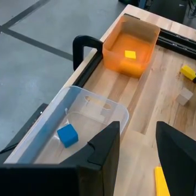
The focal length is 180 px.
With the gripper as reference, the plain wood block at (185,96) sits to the right.
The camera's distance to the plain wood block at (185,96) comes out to 0.447 m.
